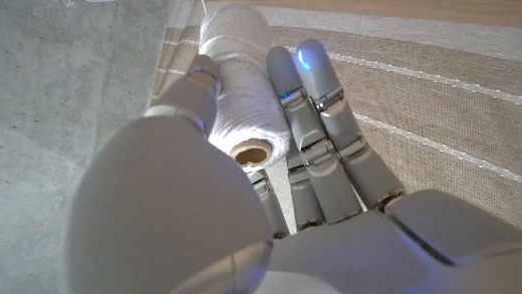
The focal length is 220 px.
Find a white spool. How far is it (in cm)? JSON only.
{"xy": [250, 131], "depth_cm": 11.0}
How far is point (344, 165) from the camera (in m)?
0.11
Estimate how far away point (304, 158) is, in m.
0.11
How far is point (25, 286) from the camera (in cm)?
92.4
